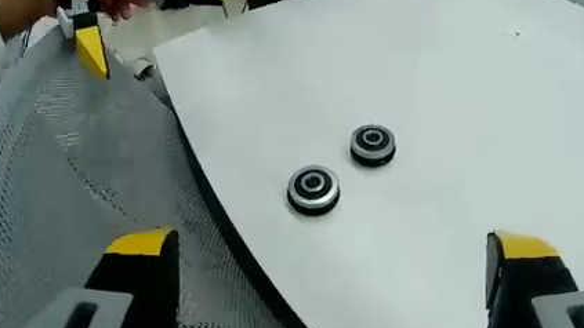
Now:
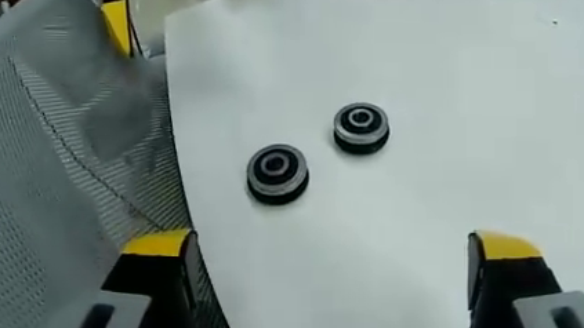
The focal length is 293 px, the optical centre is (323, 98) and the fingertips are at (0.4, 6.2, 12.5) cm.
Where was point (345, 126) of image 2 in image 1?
[361, 144]
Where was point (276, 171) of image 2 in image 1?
[315, 188]
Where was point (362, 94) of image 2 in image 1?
[365, 116]
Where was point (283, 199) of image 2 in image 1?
[322, 210]
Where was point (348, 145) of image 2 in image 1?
[365, 160]
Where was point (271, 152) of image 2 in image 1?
[307, 172]
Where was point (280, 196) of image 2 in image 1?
[319, 208]
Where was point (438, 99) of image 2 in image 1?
[429, 117]
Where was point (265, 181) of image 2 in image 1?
[306, 196]
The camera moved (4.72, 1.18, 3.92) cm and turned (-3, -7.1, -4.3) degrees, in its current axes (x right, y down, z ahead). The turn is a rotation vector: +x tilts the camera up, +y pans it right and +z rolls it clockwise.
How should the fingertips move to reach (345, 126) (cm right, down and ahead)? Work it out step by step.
In image 1: (361, 144)
Lens distortion: small
With the camera's turn undone = (361, 144) rotated by (3, 7.1, 4.3) degrees = (395, 133)
Shift in x = 395 - 345 = 50 px
Pixels from centre = 395 - 323 = 72 px
Depth = (focal length × move right - pixels from centre × move ahead) / shift = (293 × 4.72 - 72 × 3.92) / 50 = (1382.96 - 282.24) / 50 = 1100.72 / 50 = 22.0 cm
Right of the camera = (x - centre x) × depth / focal length = (345 - 323) × 22.0 / 293 = 1.7 cm
Down from the camera = (y - centre y) × depth / focal length = (126 - 98) × 22.0 / 293 = 2.1 cm
From the fingertips = (right, down, depth) - fingertips = (1.7, 2.1, 22.0) - (0.4, 6.2, 12.5) = (1.3, -4.1, 9.5) cm
Between the fingers? no
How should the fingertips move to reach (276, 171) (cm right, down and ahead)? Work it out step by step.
In image 1: (315, 188)
Lens distortion: small
With the camera's turn undone = (315, 188) rotated by (3, 7.1, 4.3) degrees = (345, 172)
Shift in x = 345 - 276 = 69 px
Pixels from centre = 345 - 323 = 22 px
Depth = (focal length × move right - pixels from centre × move ahead) / shift = (293 × 4.72 - 22 × 3.92) / 69 = (1382.96 - 86.24) / 69 = 1296.72 / 69 = 18.8 cm
Right of the camera = (x - centre x) × depth / focal length = (276 - 323) × 18.8 / 293 = -3.0 cm
Down from the camera = (y - centre y) × depth / focal length = (171 - 98) × 18.8 / 293 = 4.7 cm
From the fingertips = (right, down, depth) - fingertips = (-3.0, 4.7, 18.8) - (0.4, 6.2, 12.5) = (-3.4, -1.5, 6.3) cm
Between the fingers? no
